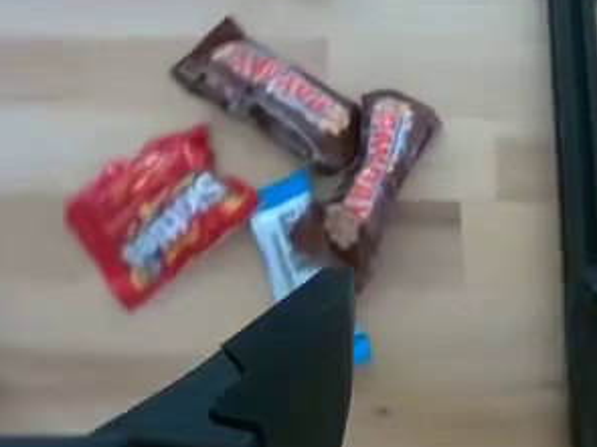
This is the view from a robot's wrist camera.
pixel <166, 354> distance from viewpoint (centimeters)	32.1
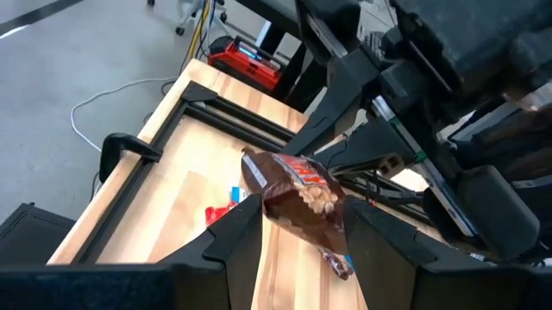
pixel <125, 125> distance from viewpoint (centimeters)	142.0
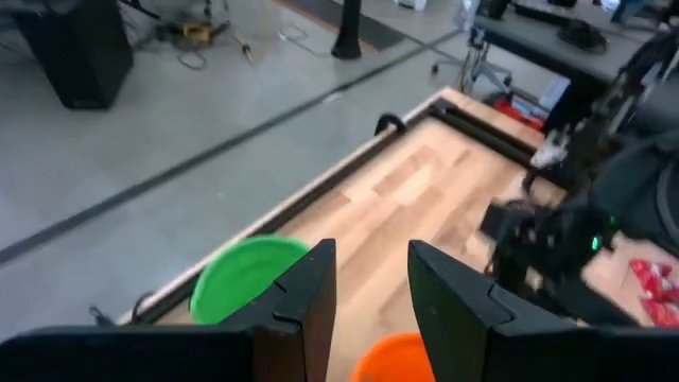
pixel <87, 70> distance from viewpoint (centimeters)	187.8
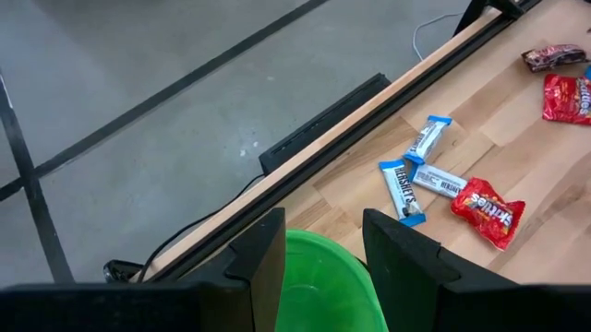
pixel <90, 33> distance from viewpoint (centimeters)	181.2
